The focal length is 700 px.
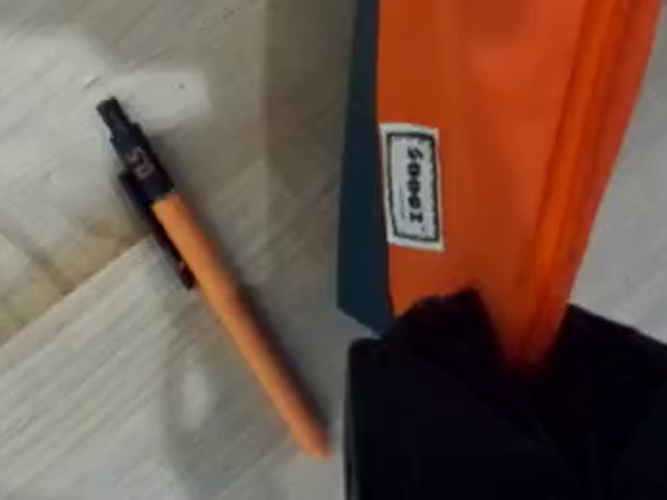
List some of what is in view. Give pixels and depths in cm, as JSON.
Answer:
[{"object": "orange fabric", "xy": [514, 81], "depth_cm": 16.8}, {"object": "thin orange pen", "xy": [222, 299], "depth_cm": 23.2}]

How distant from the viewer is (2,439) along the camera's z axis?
0.23 meters

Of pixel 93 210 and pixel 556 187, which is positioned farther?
pixel 93 210

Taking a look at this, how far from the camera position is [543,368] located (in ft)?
0.56

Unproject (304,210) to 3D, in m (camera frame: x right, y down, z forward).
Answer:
(-0.010, -0.014, 0.241)

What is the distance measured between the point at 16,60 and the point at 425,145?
12.3 cm

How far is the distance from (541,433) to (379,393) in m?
0.03

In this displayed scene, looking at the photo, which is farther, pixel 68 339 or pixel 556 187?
pixel 68 339

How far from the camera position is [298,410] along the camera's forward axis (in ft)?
0.82

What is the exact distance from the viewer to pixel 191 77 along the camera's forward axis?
0.729 feet

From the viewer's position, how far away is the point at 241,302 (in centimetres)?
23.6

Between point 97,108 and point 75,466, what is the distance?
121mm

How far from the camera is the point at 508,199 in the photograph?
170 millimetres

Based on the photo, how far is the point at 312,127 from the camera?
0.24 m

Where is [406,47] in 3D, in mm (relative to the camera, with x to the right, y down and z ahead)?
(20, -55, 190)

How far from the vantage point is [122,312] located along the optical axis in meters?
0.23

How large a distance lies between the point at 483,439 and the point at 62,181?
0.502 feet

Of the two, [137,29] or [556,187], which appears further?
[137,29]
